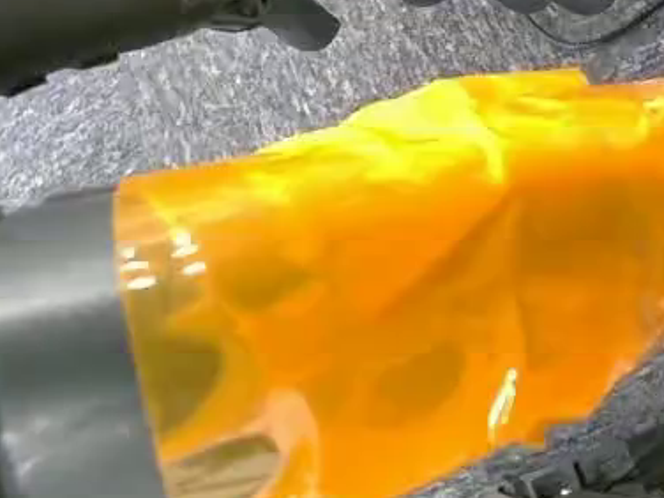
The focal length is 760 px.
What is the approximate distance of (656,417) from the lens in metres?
0.602

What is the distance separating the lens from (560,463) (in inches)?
25.06

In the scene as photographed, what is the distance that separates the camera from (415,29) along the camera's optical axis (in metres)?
0.749

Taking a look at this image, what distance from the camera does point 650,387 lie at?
606mm

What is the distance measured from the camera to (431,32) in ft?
2.429

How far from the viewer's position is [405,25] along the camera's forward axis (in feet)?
2.481

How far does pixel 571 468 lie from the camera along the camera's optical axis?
2.041 ft

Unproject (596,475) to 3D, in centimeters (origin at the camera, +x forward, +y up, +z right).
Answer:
(61.1, -18.6, 21.7)

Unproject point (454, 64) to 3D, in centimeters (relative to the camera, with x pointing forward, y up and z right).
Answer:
(72.3, 18.1, 12.1)

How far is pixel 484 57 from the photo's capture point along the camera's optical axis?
0.707 metres

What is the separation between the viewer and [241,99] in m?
0.865
